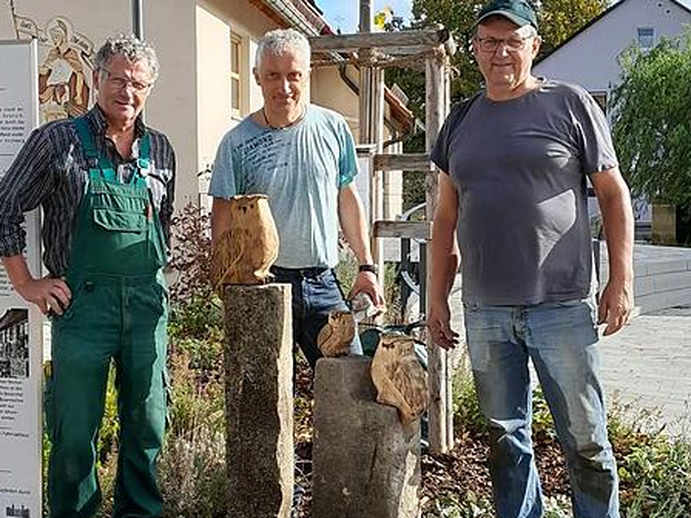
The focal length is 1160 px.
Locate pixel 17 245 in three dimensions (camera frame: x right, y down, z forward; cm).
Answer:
(-108, -4, 380)

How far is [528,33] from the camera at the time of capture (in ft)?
12.7

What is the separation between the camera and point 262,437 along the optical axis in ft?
13.1

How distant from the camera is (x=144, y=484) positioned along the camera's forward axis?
4.16m

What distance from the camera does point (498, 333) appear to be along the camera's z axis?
3980mm

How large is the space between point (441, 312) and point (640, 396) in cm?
432

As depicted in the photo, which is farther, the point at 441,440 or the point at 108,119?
the point at 441,440

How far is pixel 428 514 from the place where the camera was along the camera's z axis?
4704 mm

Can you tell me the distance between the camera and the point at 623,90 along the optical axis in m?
28.3

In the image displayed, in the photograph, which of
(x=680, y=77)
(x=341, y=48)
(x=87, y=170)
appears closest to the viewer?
(x=87, y=170)

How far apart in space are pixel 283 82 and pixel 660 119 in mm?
23683

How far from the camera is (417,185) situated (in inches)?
1064

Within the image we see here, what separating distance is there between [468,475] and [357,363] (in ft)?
5.80

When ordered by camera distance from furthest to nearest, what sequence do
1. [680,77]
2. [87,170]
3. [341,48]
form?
[680,77] > [341,48] > [87,170]

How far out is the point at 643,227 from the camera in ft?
102

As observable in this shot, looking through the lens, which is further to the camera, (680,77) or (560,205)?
(680,77)

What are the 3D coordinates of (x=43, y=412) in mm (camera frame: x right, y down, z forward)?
(-1091, 556, 4161)

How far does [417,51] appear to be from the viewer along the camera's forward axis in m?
5.44

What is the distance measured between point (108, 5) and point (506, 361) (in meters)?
8.96

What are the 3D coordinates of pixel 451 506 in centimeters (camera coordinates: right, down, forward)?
(42, 99, 469)

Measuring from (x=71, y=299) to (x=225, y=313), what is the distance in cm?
53

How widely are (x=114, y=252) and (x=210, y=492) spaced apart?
1248mm
